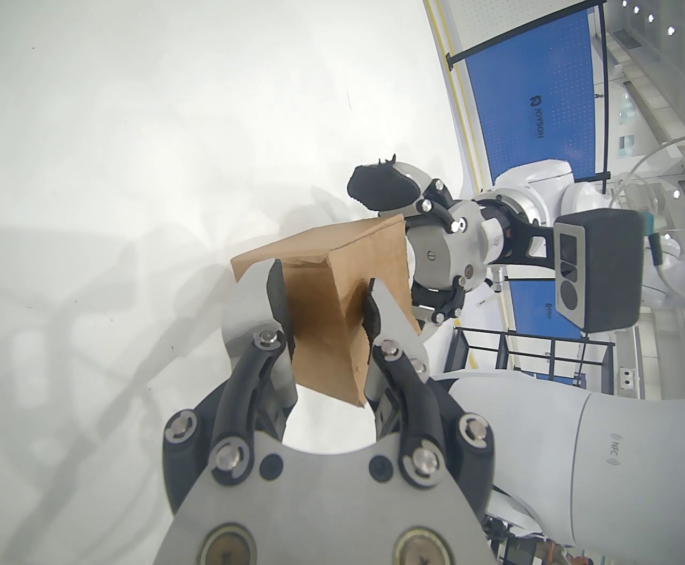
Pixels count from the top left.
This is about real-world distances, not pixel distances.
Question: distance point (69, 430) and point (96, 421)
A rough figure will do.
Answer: 1 cm

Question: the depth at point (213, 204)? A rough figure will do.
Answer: 15 cm

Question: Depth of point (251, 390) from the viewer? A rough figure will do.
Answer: 7 cm

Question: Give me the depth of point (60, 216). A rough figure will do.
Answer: 10 cm

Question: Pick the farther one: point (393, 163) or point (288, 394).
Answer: point (393, 163)

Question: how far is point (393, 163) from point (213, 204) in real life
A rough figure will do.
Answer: 11 cm

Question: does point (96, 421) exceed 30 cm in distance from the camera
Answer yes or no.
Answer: no

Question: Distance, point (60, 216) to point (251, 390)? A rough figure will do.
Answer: 11 cm

